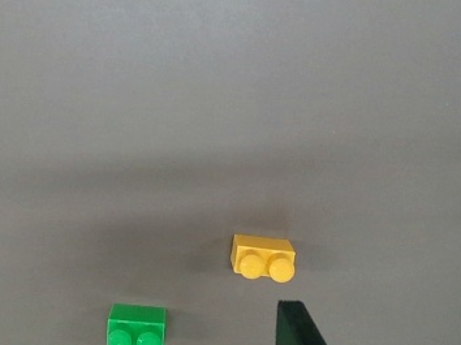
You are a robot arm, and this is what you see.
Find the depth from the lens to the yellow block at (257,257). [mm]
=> 526 mm from the camera.
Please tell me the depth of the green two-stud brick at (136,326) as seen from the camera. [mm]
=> About 551 mm from the camera.
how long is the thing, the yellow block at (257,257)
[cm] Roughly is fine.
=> My estimate is 7 cm.
